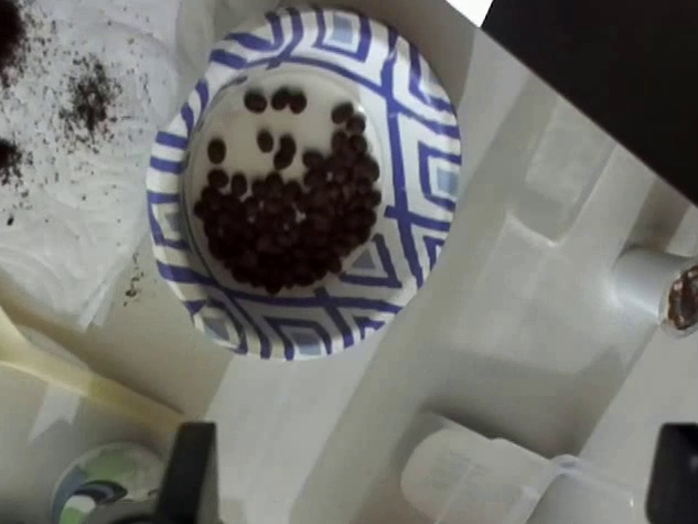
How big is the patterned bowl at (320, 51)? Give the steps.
True size: about 14.7 cm
Edge pixels: (209, 335), (401, 38)
Size in pixels = sqrt((401 - 209)^2 + (335 - 38)^2) = 354 px
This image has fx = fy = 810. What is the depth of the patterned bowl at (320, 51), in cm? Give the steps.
Depth = focal length * true size / size in pixels = 810 * 14.7 / 354 = 33.6 cm
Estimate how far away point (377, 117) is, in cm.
37.2
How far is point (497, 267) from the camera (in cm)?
45.3
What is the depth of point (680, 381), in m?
0.56
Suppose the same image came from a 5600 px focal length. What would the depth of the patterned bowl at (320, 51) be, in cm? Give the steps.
Depth = focal length * true size / size in pixels = 5600 * 14.7 / 354 = 232.5 cm
